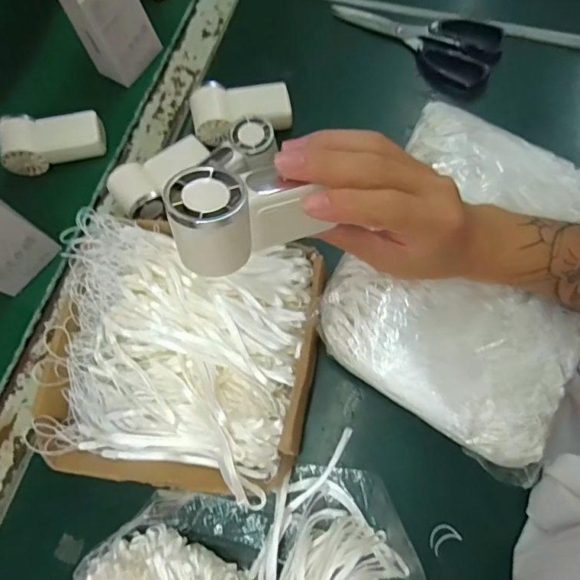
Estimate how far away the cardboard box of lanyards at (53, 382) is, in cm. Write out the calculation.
Endpoints: (48, 342), (312, 387)
True size ≈ 21.3 cm
Apparent size = √((312 - 48)² + (387 - 342)²) = 268 px
Focal length ≈ 470 px
Distance = focal length × true size / apparent size = 470 × 21.3 / 268 = 37.4 cm
